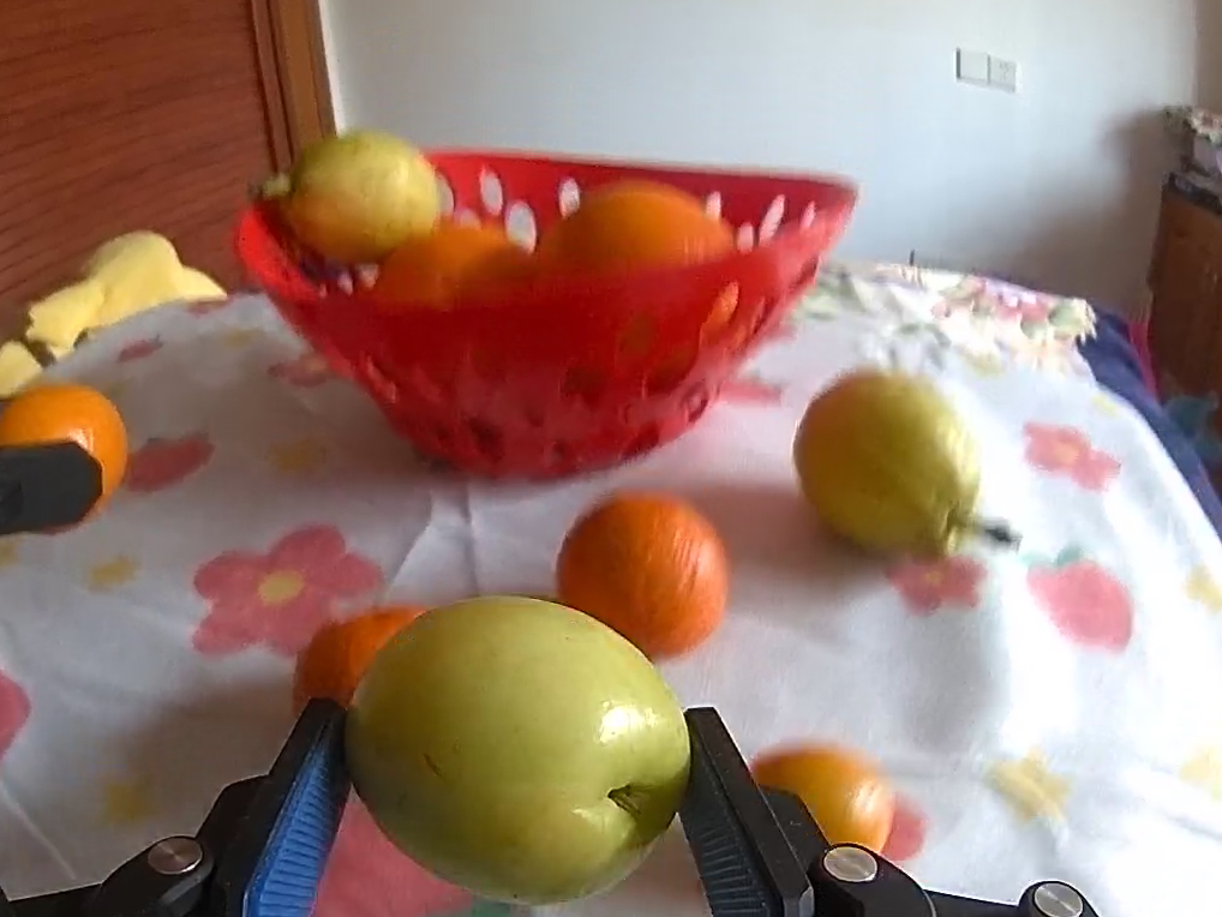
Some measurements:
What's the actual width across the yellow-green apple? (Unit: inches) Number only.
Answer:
2.0
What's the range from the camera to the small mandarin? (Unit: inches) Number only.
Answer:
5.1
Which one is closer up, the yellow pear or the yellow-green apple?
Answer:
yellow-green apple
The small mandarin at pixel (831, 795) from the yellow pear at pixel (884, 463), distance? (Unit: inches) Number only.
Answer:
4.4
